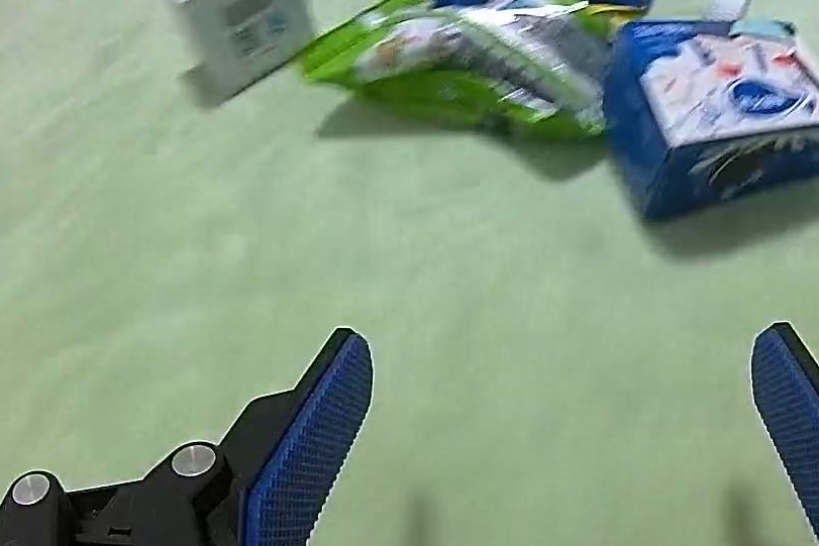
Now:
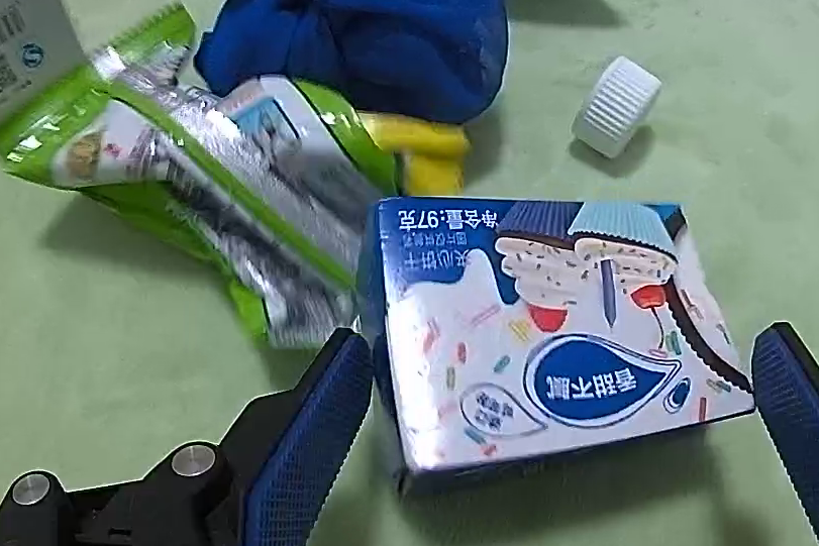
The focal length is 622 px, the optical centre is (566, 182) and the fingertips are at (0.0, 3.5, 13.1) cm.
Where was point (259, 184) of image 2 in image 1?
[521, 44]
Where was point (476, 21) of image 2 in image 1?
out of view
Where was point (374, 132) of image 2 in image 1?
[592, 12]
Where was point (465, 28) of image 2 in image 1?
out of view
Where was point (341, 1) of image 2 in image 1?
out of view
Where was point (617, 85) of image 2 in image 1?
out of view
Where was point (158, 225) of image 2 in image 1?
[425, 106]
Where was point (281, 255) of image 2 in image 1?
[540, 89]
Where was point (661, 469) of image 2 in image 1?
[808, 201]
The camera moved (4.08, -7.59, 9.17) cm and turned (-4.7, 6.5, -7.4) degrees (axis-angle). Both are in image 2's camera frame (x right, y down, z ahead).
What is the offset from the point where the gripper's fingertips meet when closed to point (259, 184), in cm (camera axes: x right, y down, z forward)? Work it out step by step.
Same point in image 1: (521, 44)
Lens distortion: too large to triangulate
Depth by eye ≈ 13.4 cm
Right of the camera ≈ -7.2 cm
Down from the camera ≈ 0.0 cm
From the fingertips = (right, down, depth) - fingertips = (-7.2, 0.0, 13.4) - (0.0, 3.5, 13.1) = (-7.2, -3.5, 0.3) cm
If I closed now, would that point be between the fingertips? no
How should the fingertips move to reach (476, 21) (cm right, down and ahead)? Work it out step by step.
Same point in image 1: out of view, so can't triangulate
Depth by eye ≈ 17.1 cm
Right of the camera ≈ -2.6 cm
Down from the camera ≈ -4.6 cm
From the fingertips = (right, down, depth) - fingertips = (-2.6, -4.6, 17.1) - (0.0, 3.5, 13.1) = (-2.6, -8.1, 4.0) cm
If I closed now, would that point be between the fingertips? no
